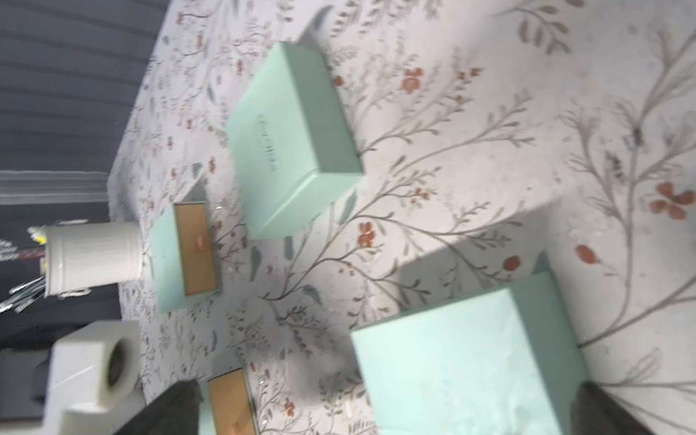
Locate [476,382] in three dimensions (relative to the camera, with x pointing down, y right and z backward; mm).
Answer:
(57, 48, -139)

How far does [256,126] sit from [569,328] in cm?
21.5

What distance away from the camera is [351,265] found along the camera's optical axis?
0.809 ft

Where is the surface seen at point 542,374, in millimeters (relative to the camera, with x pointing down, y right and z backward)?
(48, 65, -121)

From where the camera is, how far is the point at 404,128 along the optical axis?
20.4 cm

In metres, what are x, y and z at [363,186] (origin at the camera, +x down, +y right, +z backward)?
(-0.019, 0.010, -0.233)

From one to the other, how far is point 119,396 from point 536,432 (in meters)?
0.173

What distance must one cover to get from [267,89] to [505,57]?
0.498 ft

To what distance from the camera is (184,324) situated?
50.2 centimetres

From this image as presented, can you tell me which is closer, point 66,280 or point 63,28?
point 63,28

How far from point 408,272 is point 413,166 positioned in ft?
0.180

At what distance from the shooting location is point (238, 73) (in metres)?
0.356

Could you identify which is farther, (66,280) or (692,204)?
(66,280)

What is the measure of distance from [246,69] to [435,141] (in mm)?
224

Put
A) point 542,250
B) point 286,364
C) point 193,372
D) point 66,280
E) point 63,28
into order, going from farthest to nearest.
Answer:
point 66,280 > point 63,28 > point 193,372 > point 286,364 > point 542,250

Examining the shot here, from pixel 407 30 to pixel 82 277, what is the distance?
0.598m

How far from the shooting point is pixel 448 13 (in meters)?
0.176

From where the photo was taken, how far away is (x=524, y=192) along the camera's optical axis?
15.4cm

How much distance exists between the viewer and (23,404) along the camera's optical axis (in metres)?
0.164

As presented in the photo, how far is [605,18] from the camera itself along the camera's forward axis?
125 millimetres

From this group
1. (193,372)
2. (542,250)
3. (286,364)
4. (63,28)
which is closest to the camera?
(542,250)

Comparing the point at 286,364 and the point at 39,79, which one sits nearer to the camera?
the point at 286,364

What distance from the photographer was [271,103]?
0.243 m
